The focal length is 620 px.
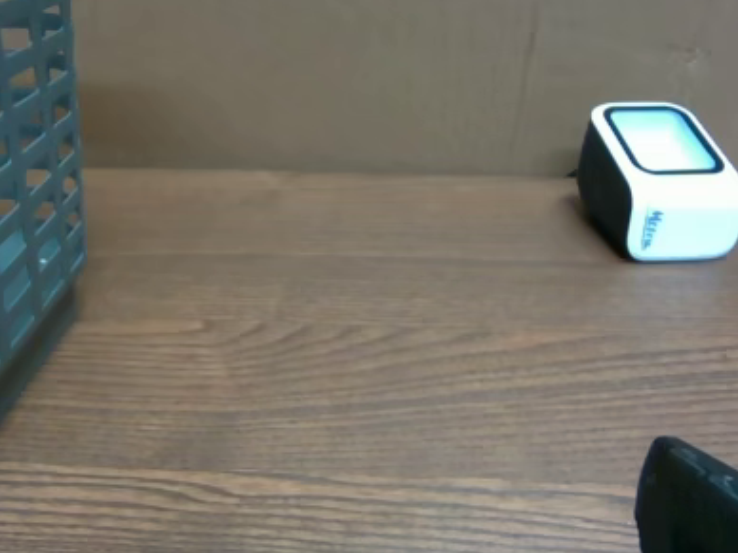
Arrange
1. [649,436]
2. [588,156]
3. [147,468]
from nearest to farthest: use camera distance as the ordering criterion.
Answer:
[147,468] < [649,436] < [588,156]

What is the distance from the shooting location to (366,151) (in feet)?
2.016

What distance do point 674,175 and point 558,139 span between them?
0.505 feet

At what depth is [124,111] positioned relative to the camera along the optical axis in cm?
58.2

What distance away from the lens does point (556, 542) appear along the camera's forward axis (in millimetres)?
284

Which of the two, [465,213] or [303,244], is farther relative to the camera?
[465,213]

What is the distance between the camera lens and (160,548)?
10.37 inches

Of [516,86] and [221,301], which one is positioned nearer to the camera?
[221,301]

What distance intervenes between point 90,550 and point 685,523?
254 millimetres

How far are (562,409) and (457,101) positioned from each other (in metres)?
0.337

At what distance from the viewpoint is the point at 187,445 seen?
1.022 ft

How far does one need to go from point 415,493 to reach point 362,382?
3.12 inches

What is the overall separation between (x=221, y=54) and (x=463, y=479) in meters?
0.435

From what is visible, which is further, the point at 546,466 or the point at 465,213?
the point at 465,213

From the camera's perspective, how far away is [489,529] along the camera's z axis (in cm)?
28.6

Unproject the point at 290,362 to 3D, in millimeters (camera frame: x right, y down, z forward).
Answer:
(-48, 51, 372)

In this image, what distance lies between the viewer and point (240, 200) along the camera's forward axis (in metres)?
0.554

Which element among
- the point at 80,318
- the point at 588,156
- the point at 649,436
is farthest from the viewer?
the point at 588,156

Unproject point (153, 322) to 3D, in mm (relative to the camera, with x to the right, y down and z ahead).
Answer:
(-142, 30, 395)

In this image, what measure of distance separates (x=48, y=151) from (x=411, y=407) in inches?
9.37

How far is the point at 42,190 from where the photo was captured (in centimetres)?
30.1

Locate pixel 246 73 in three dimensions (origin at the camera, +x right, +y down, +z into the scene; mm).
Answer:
(-117, -192, 569)

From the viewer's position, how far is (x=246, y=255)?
47.3 centimetres
